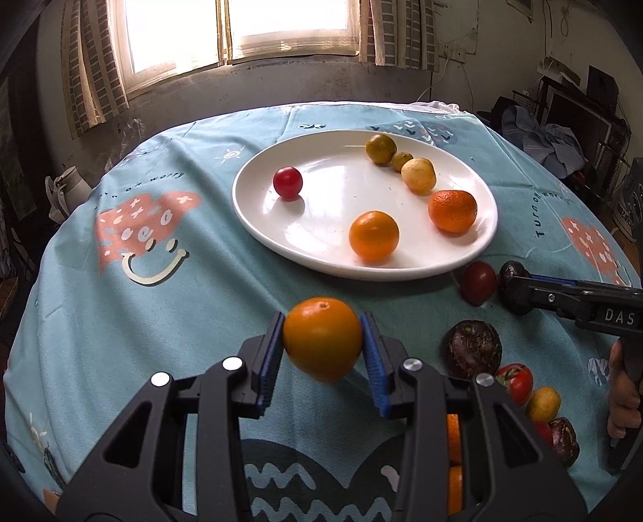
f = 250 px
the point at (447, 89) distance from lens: 89.3 cm
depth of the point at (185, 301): 16.1 cm
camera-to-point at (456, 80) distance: 86.1 cm
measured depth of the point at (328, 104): 51.3 cm
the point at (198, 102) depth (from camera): 80.1 cm
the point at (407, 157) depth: 25.9 cm
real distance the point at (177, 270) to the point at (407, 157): 26.5 cm
